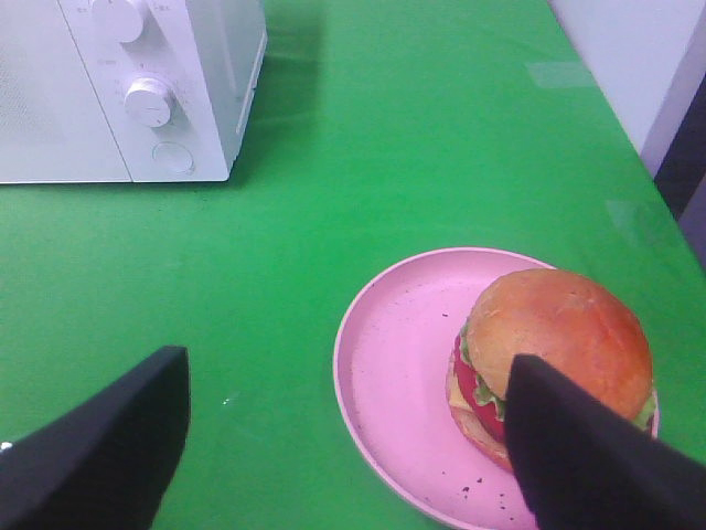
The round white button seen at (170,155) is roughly 34 mm across.
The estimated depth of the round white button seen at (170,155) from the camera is 494 mm.
